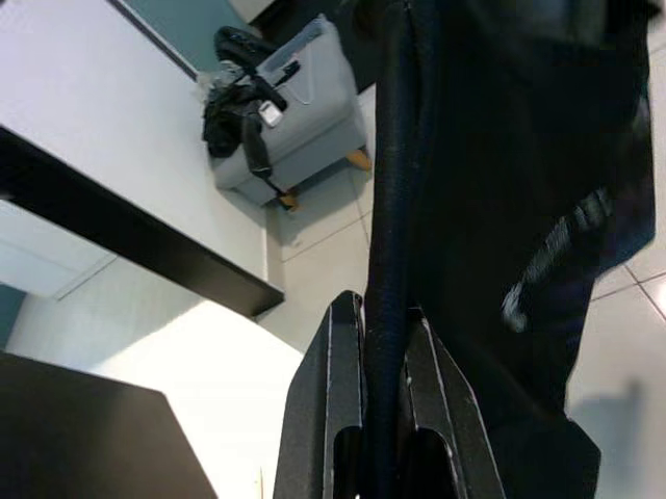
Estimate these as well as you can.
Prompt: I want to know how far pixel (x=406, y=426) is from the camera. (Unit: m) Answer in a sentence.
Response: The z-distance from the camera to pixel (x=406, y=426) is 0.071 m.

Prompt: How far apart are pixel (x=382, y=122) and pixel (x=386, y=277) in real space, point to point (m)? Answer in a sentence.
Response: In the real scene, pixel (x=382, y=122) and pixel (x=386, y=277) are separated by 0.034 m, point to point.

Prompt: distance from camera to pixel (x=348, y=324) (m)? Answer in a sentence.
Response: Seen from the camera, pixel (x=348, y=324) lies at a depth of 0.087 m.

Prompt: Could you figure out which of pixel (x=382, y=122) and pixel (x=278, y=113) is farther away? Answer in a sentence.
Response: Between pixel (x=278, y=113) and pixel (x=382, y=122), the one that lies farther from the camera is pixel (x=278, y=113).

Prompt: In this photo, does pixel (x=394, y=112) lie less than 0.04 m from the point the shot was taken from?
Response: no

